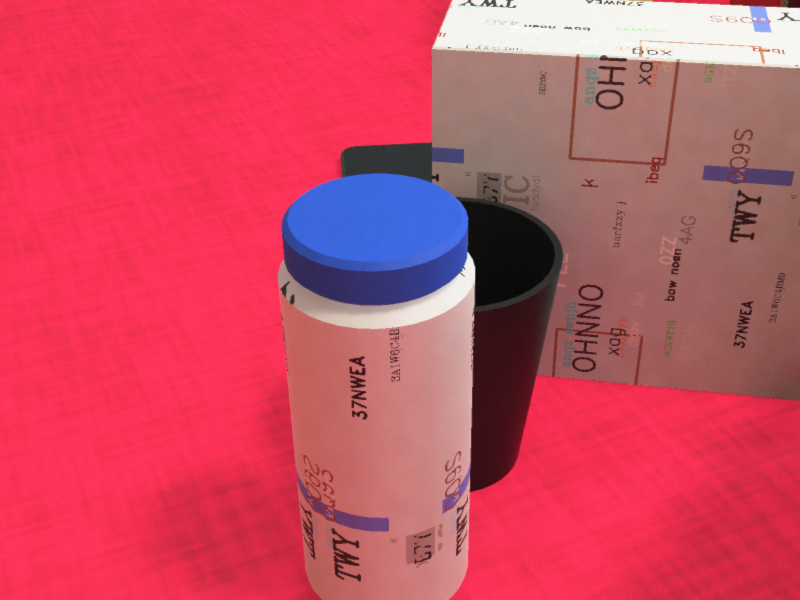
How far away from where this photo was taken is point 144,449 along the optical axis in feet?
1.561

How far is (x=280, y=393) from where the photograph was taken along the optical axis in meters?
0.505

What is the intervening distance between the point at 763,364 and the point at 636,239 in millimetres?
84

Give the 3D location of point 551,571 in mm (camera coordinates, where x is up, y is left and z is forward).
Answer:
(-101, -57, 416)

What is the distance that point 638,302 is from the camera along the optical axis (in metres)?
0.480

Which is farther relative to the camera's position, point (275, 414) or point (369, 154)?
point (369, 154)

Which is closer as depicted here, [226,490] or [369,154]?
[226,490]

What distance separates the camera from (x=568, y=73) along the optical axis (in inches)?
16.82

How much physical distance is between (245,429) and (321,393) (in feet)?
0.510

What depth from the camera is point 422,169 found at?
0.663 m

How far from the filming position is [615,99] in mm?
430

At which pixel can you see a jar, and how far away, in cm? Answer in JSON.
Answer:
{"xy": [380, 384], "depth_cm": 33.0}

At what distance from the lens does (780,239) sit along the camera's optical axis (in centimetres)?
45.1

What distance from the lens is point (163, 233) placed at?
623mm

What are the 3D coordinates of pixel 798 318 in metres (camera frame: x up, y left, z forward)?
(-0.008, -0.168, 0.470)

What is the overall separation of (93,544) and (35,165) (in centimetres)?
33.6

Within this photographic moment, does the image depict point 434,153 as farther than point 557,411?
No

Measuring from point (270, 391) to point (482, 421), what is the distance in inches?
4.82
